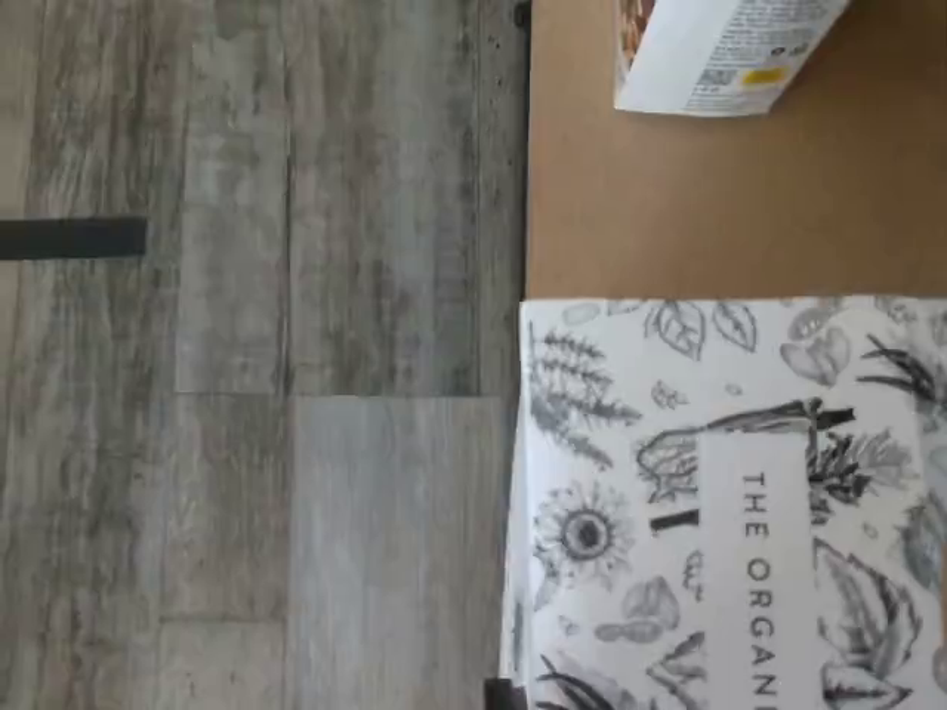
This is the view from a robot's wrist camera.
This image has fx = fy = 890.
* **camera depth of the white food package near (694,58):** 29.1 centimeters
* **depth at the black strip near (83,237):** 40.6 centimeters
